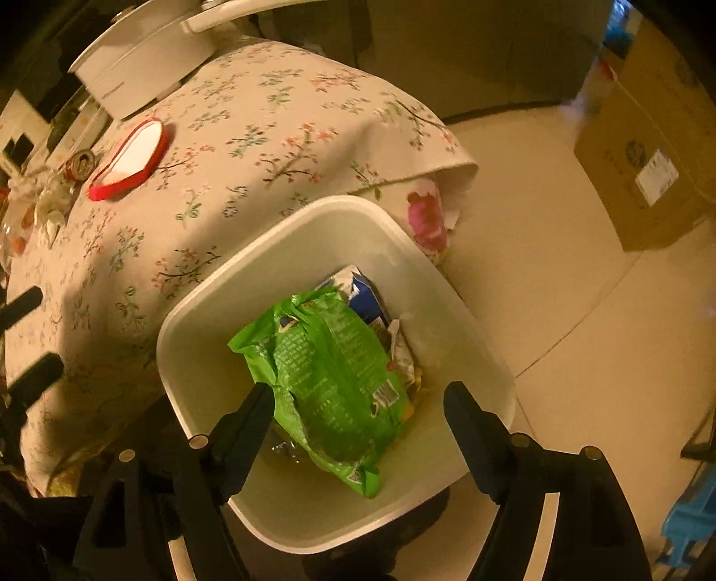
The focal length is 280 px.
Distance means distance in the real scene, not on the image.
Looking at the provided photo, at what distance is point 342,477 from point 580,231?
649 mm

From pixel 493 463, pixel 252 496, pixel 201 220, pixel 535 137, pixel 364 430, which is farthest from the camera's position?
pixel 535 137

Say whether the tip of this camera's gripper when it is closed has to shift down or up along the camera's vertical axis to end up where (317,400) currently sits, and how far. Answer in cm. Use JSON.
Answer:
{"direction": "down", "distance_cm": 3.3}

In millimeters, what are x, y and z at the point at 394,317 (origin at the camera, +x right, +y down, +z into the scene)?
(41, 3, 328)

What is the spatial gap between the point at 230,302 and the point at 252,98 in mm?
194

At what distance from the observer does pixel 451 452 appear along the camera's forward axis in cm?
17.3

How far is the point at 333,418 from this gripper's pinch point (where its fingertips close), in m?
0.102

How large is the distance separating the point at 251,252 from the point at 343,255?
0.104 meters

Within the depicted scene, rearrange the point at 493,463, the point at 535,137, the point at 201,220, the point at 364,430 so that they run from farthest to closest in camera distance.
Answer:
the point at 535,137 → the point at 364,430 → the point at 201,220 → the point at 493,463

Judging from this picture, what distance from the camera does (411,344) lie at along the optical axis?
329 millimetres

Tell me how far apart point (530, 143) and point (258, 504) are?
857mm

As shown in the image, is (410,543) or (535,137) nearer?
(410,543)

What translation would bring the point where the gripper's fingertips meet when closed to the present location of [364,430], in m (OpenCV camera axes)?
(0.003, 0.067, 0.103)

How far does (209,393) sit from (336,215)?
0.193 meters

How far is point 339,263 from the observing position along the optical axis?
289 mm

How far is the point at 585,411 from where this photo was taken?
373 millimetres

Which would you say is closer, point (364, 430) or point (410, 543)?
point (364, 430)

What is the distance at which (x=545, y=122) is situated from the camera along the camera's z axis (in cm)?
52.8

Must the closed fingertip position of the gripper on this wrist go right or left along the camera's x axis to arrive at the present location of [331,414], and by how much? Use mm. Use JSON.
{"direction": "left", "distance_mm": 24}

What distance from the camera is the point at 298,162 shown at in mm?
162

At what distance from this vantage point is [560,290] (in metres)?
0.428

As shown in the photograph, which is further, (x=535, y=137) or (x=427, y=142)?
(x=535, y=137)

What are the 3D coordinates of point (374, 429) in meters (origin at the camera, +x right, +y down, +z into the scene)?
(0.014, 0.108, 0.243)

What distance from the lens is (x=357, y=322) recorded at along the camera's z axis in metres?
0.276

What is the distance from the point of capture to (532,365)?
1.334 feet

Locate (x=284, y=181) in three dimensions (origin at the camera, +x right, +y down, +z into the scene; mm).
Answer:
(-51, -90, 167)

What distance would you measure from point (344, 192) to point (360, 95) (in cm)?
8.5
